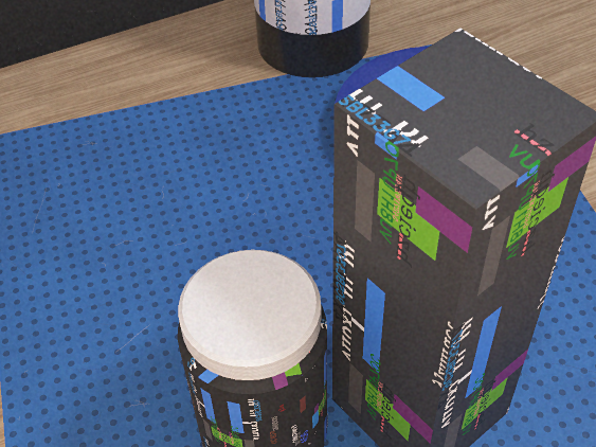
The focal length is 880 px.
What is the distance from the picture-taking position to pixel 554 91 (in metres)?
0.321

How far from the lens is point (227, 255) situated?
401 millimetres

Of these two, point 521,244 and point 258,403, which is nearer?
point 521,244

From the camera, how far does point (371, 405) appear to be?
1.461ft

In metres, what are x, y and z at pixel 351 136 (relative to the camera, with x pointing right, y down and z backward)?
(0.020, -0.032, -0.323)

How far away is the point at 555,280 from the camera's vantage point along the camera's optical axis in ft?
1.761

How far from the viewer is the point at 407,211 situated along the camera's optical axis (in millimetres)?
320

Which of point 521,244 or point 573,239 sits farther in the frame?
point 573,239

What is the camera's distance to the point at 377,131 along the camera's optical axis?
0.310m

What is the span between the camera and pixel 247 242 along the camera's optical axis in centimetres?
56.3

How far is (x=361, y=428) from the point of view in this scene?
473 mm

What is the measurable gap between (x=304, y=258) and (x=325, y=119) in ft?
0.426

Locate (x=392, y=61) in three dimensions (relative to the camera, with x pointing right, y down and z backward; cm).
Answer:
(7.0, -12.0, -65.1)

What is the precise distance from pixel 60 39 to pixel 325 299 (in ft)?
1.761

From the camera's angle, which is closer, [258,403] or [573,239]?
[258,403]

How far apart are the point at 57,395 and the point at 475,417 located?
9.11 inches

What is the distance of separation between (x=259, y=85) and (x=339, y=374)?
0.279m
